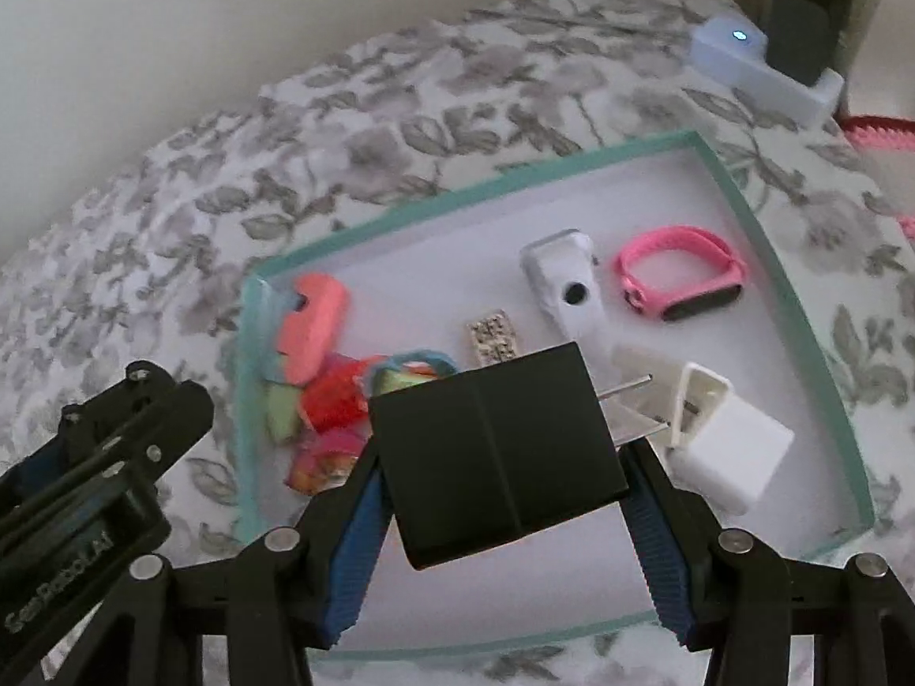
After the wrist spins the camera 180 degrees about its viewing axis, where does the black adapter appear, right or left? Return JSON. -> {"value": "left"}
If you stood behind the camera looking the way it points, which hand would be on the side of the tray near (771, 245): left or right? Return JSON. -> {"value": "right"}
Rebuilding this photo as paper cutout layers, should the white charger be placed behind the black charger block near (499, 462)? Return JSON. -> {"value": "yes"}
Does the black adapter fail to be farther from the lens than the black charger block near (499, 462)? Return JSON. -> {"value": "no"}
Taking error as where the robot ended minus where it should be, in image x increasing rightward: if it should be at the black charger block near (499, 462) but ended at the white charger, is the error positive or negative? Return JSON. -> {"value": "positive"}
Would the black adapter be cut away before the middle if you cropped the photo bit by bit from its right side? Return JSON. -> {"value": "yes"}
